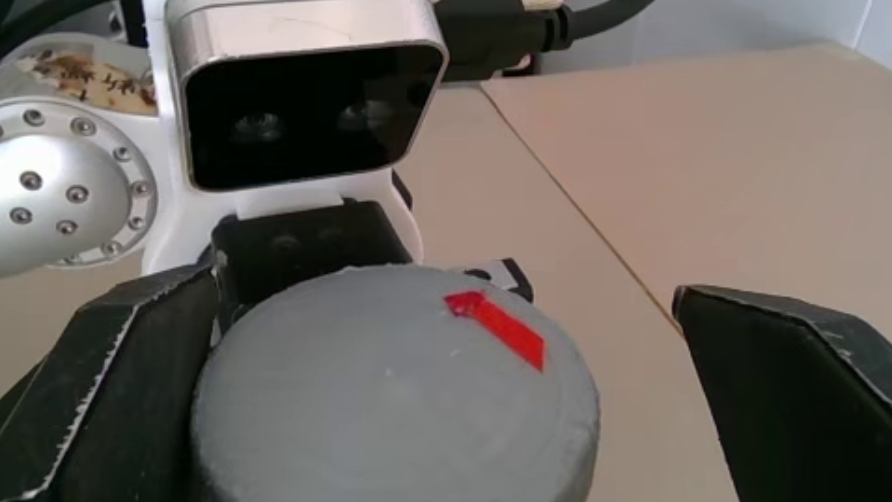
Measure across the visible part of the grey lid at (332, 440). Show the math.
Real size ≈ 4.5 cm
Edge pixels: (191, 419), (593, 480)
Apparent size = √((593 − 191)² + (480 − 419)²) = 407 px
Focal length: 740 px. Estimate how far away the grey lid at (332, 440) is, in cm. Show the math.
Distance from the camera = focal length × real size / apparent size = 740 × 4.5 / 407 = 8.2 cm
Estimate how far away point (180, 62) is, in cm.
11.2
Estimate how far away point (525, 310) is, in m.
0.10
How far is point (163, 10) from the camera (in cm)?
11.6
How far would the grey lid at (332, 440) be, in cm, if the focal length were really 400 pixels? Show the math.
Distance from the camera = focal length × real size / apparent size = 400 × 4.5 / 407 = 4.4 cm
